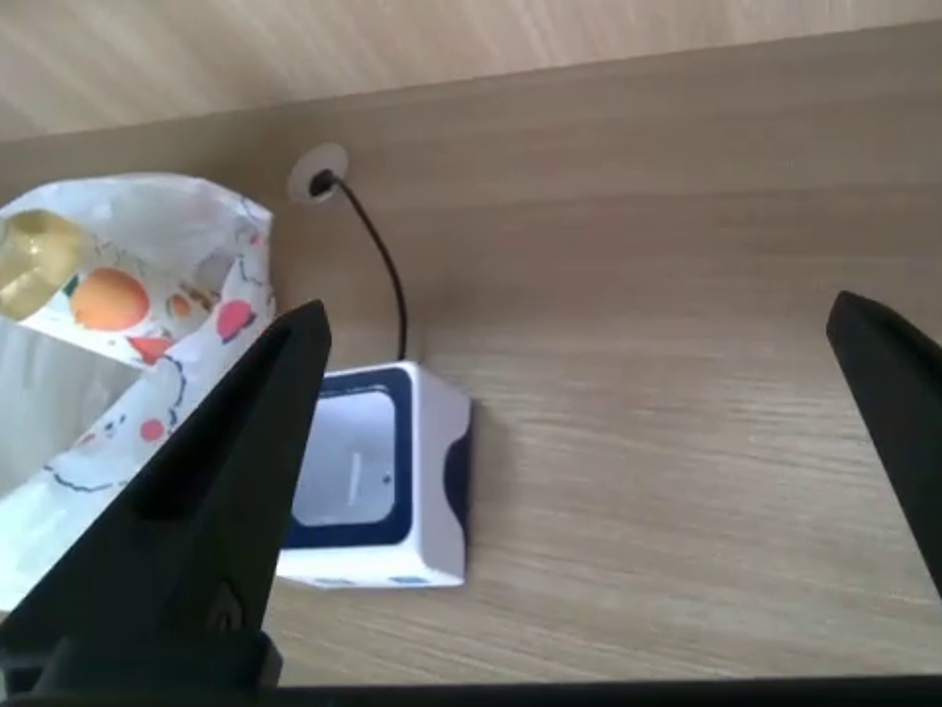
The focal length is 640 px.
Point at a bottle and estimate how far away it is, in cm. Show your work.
Pixel: (63, 283)
Opposite edges: (32, 328), (82, 230)
Span in pixels = sqrt((82 - 32)^2 + (328 - 230)^2) = 110 px
Physical span: about 6.5 cm
Distance = focal length * physical span / span in pixels = 640 * 6.5 / 110 = 37.8 cm
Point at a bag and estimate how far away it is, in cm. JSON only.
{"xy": [38, 425], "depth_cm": 46.3}
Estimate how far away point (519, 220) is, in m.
0.43
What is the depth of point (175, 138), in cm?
61.0
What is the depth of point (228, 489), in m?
0.08
